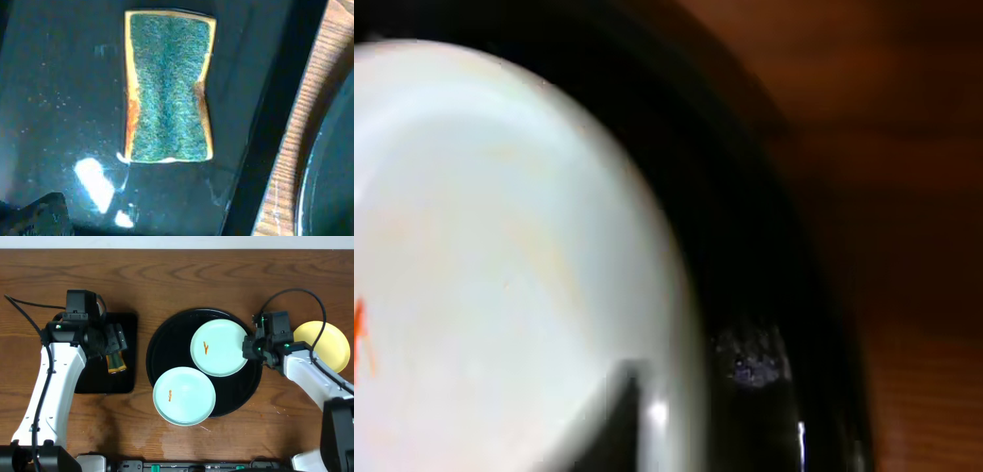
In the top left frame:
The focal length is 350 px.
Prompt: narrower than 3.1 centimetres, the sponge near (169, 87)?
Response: no

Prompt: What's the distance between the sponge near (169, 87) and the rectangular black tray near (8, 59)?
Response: ~103 millimetres

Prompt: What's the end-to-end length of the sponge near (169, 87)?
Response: ~95 millimetres

